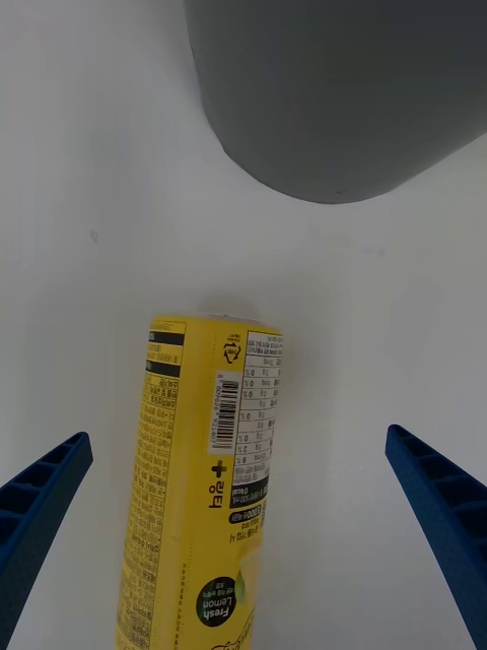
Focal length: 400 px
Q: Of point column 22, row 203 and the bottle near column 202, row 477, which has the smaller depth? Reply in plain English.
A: Of the two, point column 22, row 203 and the bottle near column 202, row 477, the one nearest the camera is the bottle near column 202, row 477.
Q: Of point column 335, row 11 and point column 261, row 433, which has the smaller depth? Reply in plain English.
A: Of the two, point column 335, row 11 and point column 261, row 433, the one nearest the camera is point column 335, row 11.
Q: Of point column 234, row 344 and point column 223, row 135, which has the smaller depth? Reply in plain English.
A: Of the two, point column 234, row 344 and point column 223, row 135, the one nearest the camera is point column 234, row 344.
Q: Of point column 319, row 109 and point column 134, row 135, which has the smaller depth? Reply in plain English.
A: Of the two, point column 319, row 109 and point column 134, row 135, the one nearest the camera is point column 319, row 109.
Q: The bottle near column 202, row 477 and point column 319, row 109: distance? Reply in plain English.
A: The bottle near column 202, row 477 and point column 319, row 109 are 14.8 cm apart.
